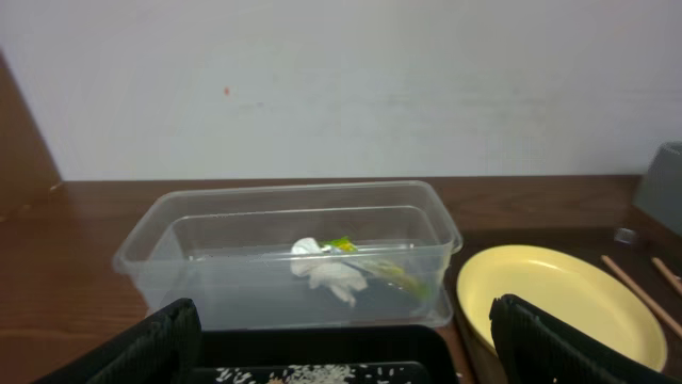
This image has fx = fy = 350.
Operator: Should the hand be moved left or right to match up with the pale-yellow plate at x=562, y=284? Reply in plain English.
Robot: Confirmed: right.
Operator: How far past the fingertips, in the pointing direction, is the pale-yellow plate at x=562, y=284? Measure in mm. No need to be exact. Reply in plain English.
Robot: About 240 millimetres, forward only.
